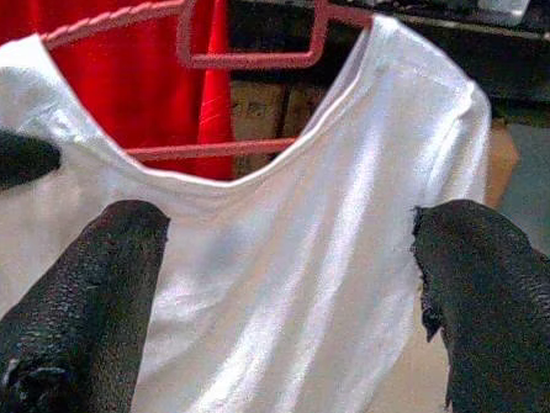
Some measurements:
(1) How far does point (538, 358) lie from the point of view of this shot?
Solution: Estimated at 6.7 centimetres.
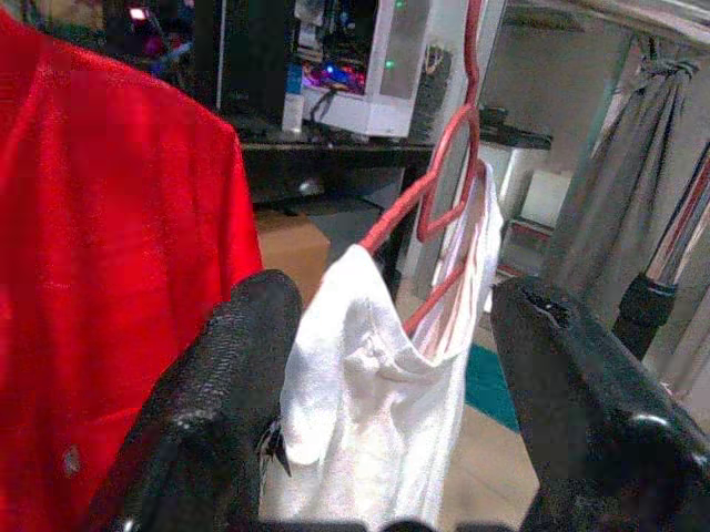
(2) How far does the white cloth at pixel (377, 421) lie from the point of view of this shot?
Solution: Estimated at 18.1 centimetres.
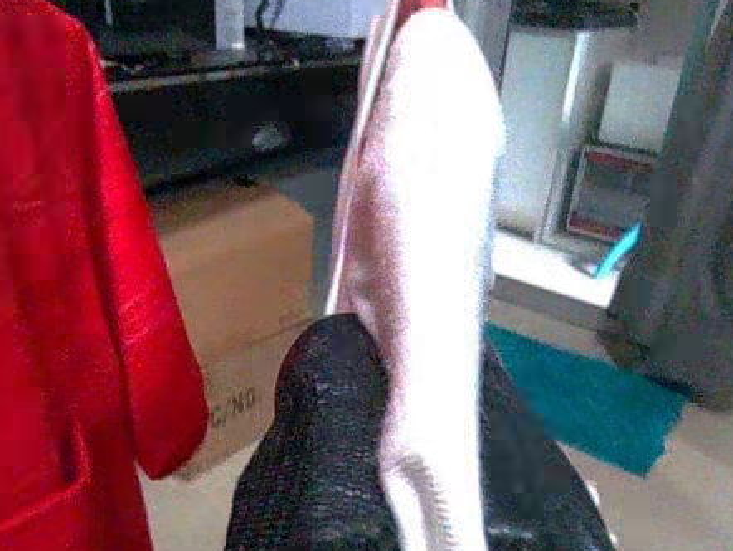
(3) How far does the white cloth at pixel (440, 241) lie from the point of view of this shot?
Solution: Estimated at 6.6 centimetres.
